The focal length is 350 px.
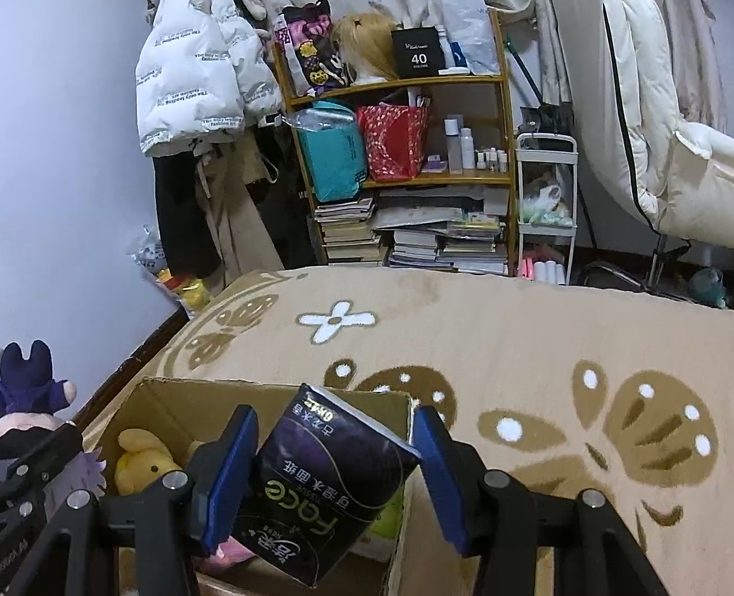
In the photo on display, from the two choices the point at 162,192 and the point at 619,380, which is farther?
the point at 162,192

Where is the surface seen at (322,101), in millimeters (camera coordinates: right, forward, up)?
(-127, 958, 621)

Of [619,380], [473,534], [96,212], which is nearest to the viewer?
[473,534]

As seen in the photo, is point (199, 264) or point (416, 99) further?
point (199, 264)

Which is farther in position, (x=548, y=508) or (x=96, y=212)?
(x=96, y=212)

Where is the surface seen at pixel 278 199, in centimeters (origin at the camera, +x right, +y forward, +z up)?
(-31.3, 119.3, 36.2)

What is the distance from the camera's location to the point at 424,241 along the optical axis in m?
1.162

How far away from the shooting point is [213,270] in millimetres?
1125

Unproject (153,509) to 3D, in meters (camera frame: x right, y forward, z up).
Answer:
(-0.048, 0.056, -0.048)

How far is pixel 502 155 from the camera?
0.980m

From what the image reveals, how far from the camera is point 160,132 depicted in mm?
684

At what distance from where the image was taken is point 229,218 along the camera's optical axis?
3.617 feet

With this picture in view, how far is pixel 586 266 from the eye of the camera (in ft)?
3.725

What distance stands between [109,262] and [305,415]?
4.089 ft

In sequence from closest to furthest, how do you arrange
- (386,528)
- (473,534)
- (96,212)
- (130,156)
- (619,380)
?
(473,534), (386,528), (619,380), (96,212), (130,156)

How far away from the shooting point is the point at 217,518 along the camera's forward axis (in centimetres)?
6.4

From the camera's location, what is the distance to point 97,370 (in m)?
0.944

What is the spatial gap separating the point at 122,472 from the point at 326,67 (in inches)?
44.49

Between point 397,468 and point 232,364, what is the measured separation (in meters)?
0.378

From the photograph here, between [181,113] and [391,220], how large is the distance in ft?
2.411

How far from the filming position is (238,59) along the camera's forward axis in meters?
0.758

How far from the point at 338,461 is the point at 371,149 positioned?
105.8cm

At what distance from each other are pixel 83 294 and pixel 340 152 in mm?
978
